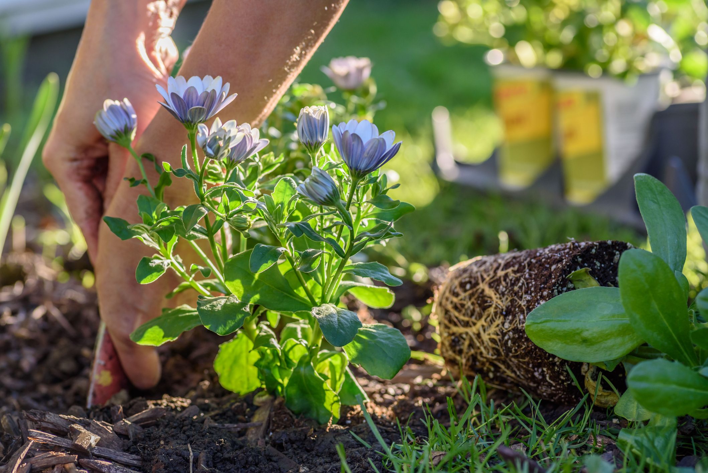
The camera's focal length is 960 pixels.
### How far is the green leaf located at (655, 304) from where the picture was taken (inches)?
Its depth is about 18.4 inches.

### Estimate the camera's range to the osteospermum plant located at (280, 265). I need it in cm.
Roughly 54.6 centimeters from the viewpoint.

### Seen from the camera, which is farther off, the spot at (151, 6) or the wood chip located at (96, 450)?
That would be the spot at (151, 6).

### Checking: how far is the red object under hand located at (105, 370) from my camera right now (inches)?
24.1 inches.

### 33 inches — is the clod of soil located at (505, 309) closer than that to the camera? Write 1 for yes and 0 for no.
1

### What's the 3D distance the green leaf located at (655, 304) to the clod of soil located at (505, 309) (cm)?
Close to 9.9 centimeters.

